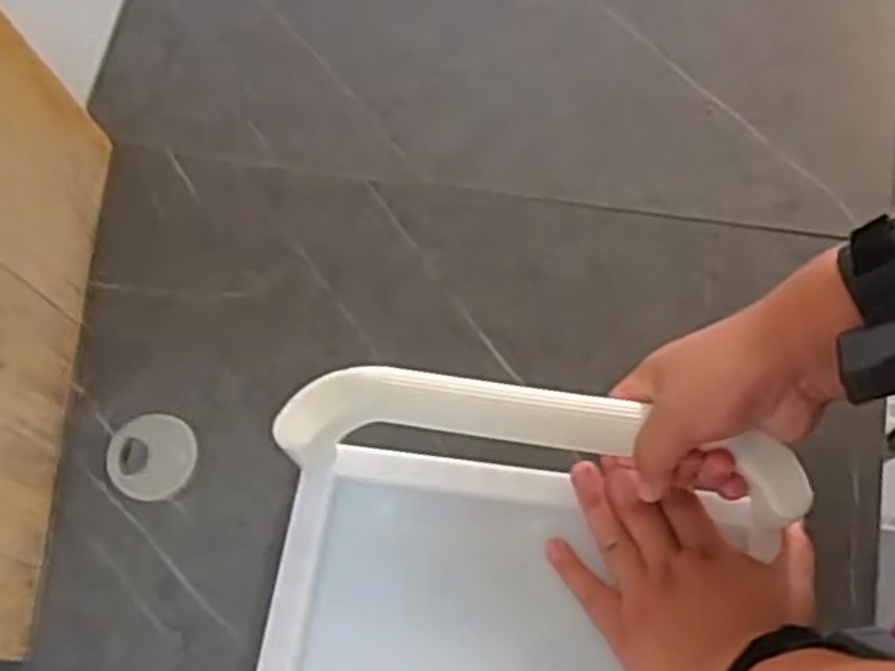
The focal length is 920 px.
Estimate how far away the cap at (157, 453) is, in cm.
61.5
